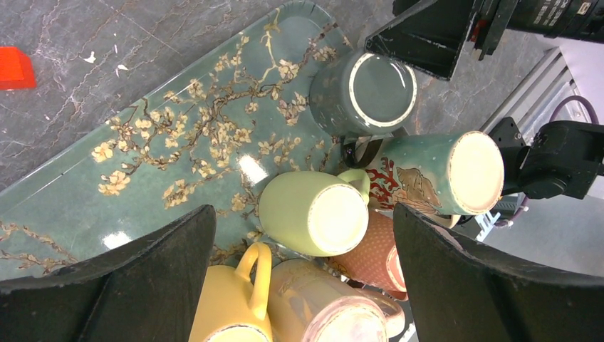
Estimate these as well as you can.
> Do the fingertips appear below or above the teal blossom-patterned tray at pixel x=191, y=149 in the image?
Below
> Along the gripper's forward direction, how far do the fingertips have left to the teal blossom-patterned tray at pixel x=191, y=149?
12.9 cm
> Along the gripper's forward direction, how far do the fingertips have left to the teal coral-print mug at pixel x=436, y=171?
8.6 cm
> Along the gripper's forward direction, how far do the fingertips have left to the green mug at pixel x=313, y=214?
4.7 cm
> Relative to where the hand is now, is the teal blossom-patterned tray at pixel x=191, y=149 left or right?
Left
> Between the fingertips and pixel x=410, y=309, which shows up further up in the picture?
The fingertips
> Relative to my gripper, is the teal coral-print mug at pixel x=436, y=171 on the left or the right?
Right
